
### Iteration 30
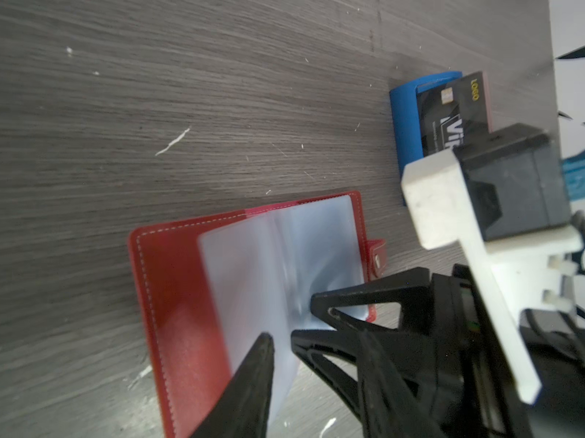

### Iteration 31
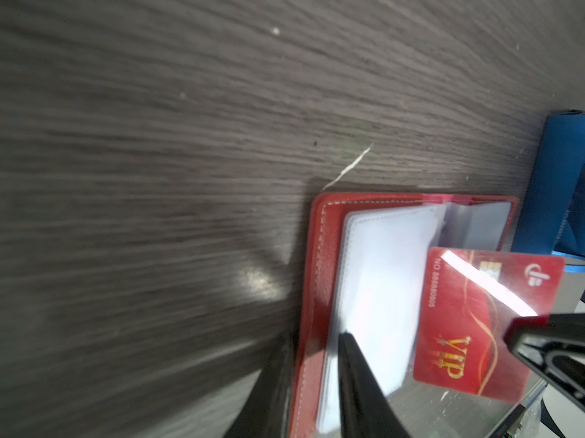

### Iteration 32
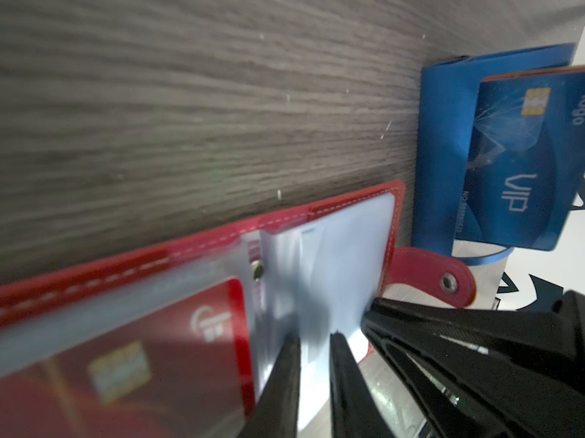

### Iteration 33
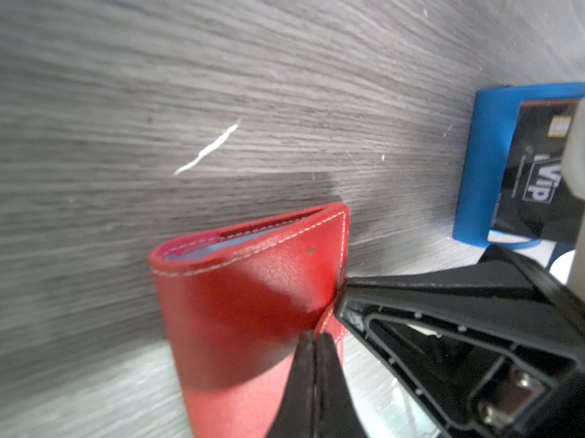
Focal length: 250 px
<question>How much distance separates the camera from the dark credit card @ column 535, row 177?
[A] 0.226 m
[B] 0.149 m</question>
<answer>B</answer>
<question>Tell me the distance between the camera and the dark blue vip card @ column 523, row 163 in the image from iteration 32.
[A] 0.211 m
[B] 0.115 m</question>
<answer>B</answer>
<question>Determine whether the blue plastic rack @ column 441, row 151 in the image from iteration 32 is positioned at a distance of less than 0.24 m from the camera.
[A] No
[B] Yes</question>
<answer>B</answer>
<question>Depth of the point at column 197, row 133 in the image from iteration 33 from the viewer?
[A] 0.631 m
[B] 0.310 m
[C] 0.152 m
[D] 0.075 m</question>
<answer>D</answer>
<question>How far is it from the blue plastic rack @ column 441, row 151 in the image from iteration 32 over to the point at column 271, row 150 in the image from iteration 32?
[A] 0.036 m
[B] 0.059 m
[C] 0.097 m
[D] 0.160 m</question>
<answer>C</answer>
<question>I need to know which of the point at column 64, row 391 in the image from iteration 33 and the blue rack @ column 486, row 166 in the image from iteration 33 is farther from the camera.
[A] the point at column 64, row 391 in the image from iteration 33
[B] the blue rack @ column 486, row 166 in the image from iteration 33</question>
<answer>B</answer>
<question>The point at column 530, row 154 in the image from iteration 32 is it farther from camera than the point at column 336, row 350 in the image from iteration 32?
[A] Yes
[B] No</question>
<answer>A</answer>
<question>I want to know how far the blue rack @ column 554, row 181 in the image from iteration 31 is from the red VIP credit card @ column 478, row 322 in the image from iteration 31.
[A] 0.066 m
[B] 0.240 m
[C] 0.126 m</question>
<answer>C</answer>
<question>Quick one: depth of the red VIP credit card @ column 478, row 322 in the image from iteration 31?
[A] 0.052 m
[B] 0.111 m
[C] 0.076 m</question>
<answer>B</answer>
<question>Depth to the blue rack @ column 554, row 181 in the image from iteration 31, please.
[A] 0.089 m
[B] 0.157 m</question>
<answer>B</answer>
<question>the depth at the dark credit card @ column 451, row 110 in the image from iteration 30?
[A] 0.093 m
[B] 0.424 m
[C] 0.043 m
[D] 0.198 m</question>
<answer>D</answer>
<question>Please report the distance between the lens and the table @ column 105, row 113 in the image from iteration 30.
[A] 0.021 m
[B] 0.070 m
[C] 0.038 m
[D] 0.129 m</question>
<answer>D</answer>
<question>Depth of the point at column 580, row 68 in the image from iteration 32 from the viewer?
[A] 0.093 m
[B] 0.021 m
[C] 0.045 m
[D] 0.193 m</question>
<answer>A</answer>
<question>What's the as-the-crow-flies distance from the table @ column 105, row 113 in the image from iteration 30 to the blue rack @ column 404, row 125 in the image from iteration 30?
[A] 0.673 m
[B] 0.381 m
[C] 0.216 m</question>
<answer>C</answer>
